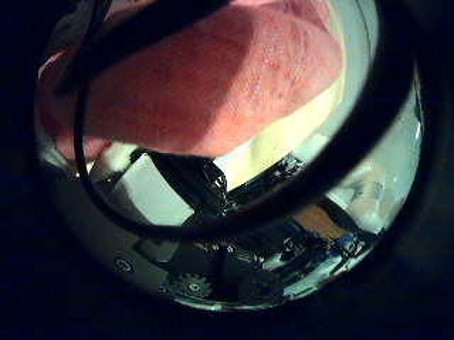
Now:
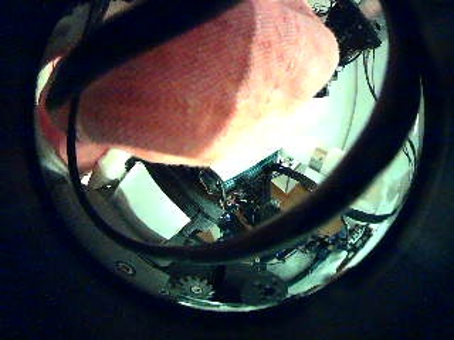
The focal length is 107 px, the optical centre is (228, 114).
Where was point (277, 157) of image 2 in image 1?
[283, 159]
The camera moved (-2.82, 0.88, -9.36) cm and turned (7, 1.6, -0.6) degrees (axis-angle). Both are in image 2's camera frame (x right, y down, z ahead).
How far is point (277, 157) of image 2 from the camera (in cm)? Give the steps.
Match in image 1: (283, 159)
Lens distortion: too large to triangulate
Depth by eye: about 37.6 cm
